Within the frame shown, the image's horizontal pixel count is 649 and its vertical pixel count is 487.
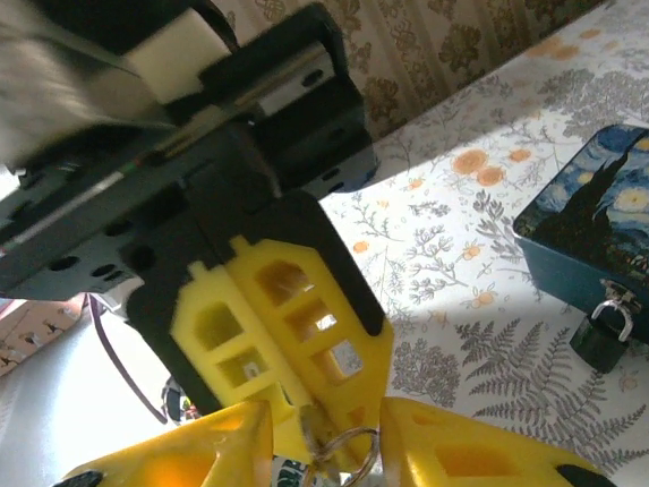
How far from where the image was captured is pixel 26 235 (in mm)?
101

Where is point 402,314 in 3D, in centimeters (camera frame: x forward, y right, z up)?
(43.3, 7.6, -6.9)

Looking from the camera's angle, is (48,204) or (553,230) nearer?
(48,204)

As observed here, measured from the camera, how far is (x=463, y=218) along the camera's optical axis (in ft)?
1.554

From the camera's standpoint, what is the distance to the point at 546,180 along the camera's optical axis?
0.449 m

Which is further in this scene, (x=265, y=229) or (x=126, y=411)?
(x=126, y=411)

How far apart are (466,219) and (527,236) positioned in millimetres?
143

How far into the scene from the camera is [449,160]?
0.545m

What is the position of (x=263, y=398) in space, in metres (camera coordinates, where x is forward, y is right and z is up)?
(0.105, -0.015, -0.037)

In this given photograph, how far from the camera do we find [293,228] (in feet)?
0.329

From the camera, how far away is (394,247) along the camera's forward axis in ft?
1.625

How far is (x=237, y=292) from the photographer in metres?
0.100

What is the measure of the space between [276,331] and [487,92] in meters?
0.587

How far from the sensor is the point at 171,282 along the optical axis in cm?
10.2

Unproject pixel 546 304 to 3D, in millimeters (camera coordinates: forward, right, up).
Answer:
(366, 184, -50)

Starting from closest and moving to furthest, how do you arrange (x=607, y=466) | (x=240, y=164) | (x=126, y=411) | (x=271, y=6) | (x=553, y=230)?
(x=240, y=164)
(x=607, y=466)
(x=553, y=230)
(x=126, y=411)
(x=271, y=6)

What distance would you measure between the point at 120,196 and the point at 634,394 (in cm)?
34.1

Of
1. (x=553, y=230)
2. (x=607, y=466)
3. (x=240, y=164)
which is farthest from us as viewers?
(x=553, y=230)

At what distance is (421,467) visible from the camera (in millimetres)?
63

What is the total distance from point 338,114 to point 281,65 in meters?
0.024

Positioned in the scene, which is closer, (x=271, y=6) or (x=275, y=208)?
(x=275, y=208)

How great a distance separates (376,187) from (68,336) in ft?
1.875

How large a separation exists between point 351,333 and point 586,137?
46.3cm
